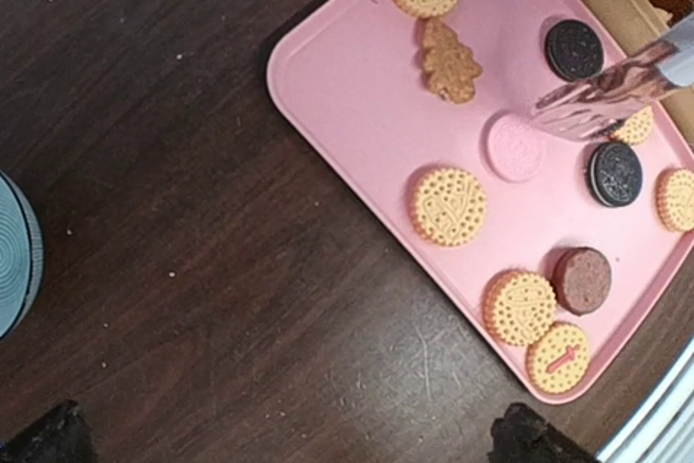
Does a leftward nudge carry the edge-on pink cookie near (513, 142) away from the centre or toward the centre of the image?
=> Toward the centre.
Which side of the frame, left or right, holds the edge-on pink cookie near (513, 142)?
=> Right.
Explaining to a person looking back at the camera: is the tan cookie near (450, 198) on their left or right relative to the brown cookie near (581, 279)?
=> Right.
Turn the image a quarter turn anticlockwise: which of the tan cookie near (450, 198) or the brown cookie near (581, 279) is then nearer the left-hand edge?
=> The tan cookie.
If the image is revealed gradually from the bottom up, which of the edge-on pink cookie near (513, 142) or the brown cookie near (581, 279) appears first?
=> The brown cookie.
